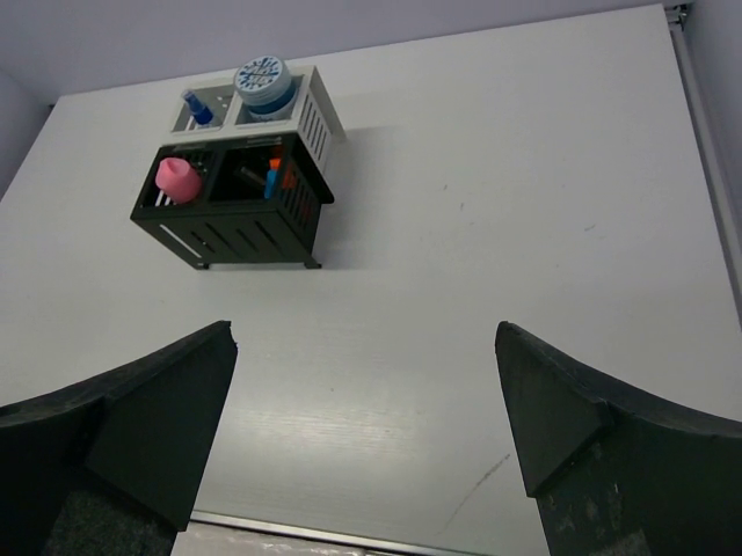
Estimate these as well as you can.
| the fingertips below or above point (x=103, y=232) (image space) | below |
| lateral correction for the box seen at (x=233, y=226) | 6.2 in to the left |
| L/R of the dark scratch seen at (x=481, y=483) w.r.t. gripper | right |
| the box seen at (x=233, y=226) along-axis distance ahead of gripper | 11.0 in |
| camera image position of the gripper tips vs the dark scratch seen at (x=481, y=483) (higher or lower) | higher |
